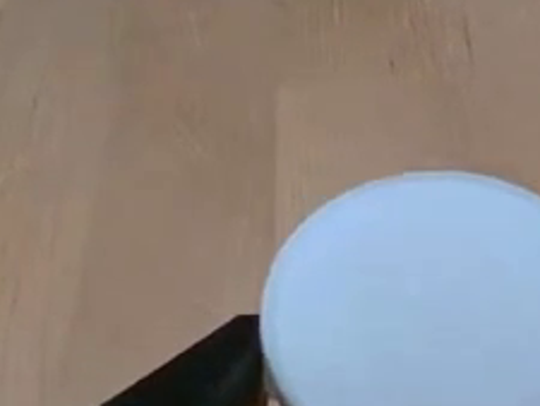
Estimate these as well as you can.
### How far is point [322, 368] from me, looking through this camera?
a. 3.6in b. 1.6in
a. 3.6in

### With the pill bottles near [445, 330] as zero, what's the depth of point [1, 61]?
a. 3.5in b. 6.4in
b. 6.4in

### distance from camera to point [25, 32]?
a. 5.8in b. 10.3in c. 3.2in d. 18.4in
b. 10.3in

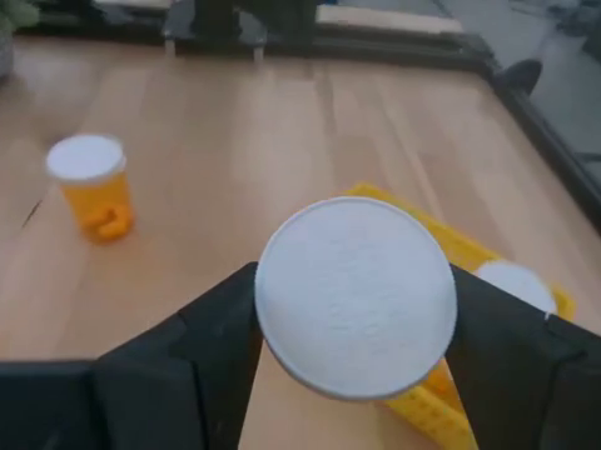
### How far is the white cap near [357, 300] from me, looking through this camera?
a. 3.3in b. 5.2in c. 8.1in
a. 3.3in

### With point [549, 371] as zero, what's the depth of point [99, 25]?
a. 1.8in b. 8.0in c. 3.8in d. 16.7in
d. 16.7in

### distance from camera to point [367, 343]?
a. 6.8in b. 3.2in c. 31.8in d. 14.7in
b. 3.2in

